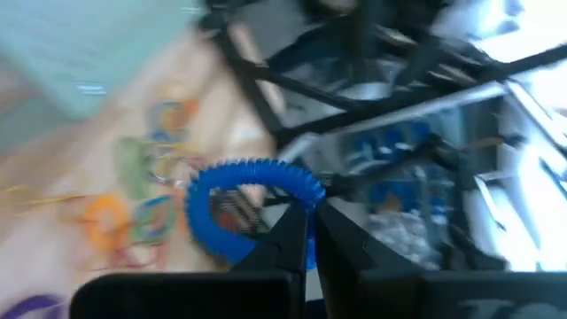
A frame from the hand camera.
Where along the depth axis is the surface at (315, 91), counting from the camera? A rough figure will do.
About 0.65 meters from the camera.
Work out how far the surface at (291, 249) is from the camera's viewpoint. A rough figure will do.
Estimated at 0.07 meters.
Need the farther of the surface at (323, 229) and the surface at (172, 68) from the camera.
Farther: the surface at (172, 68)
Which is the more faraway one, the surface at (267, 97) or the surface at (194, 50)?
the surface at (267, 97)
